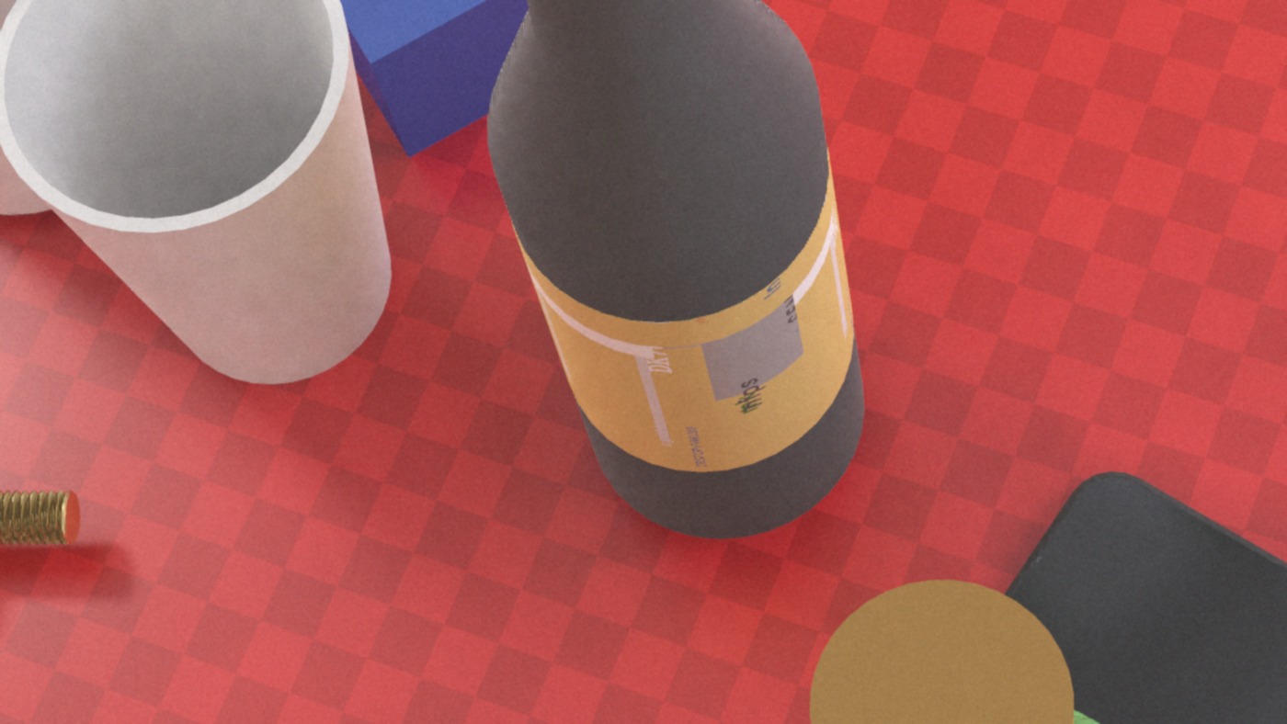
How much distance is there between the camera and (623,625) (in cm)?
70.8

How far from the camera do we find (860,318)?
72.9 cm

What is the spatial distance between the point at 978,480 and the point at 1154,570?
0.144ft

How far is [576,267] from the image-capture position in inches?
23.43

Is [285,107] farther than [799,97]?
Yes

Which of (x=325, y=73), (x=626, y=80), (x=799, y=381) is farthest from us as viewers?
(x=325, y=73)

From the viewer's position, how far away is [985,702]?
0.380m

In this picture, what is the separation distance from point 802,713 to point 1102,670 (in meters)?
0.063

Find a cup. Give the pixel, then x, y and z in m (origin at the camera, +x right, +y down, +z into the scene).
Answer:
(199,144), at (-0.098, -0.048, 0.735)

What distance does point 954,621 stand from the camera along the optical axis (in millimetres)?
384

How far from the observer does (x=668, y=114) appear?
56.1cm

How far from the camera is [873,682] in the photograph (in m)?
0.383

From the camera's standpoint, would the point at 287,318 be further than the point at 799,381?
Yes

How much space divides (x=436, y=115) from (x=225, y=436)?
0.086m

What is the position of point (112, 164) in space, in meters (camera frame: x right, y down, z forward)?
(-0.113, -0.042, 0.712)

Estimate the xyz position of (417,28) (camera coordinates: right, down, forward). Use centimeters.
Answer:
(-4.8, -7.2, 71.9)

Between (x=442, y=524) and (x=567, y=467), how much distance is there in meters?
0.030

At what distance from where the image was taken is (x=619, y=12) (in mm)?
534
